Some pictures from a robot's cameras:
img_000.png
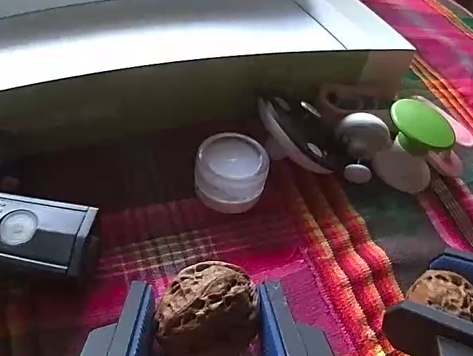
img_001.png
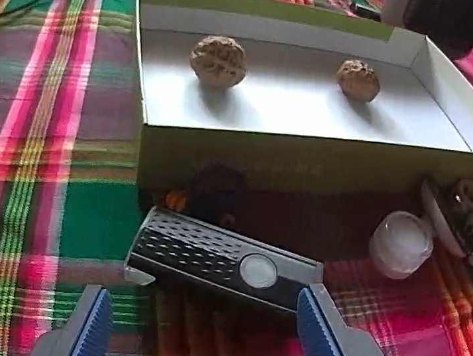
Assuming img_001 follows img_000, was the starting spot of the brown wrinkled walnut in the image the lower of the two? yes
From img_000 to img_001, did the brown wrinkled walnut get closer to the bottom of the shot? no
